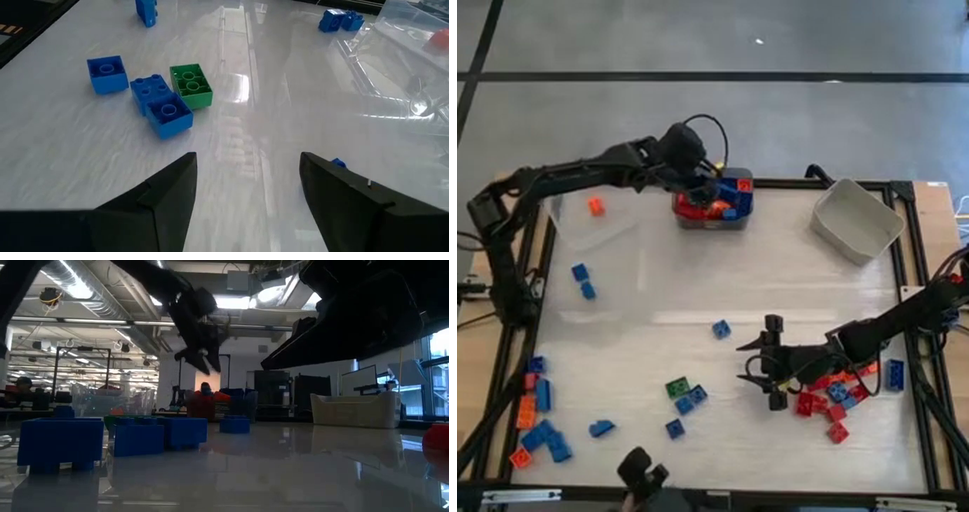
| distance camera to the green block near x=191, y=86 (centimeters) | 22.8 |
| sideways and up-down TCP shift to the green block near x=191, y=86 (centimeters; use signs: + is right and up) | [-4.4, +1.2] |
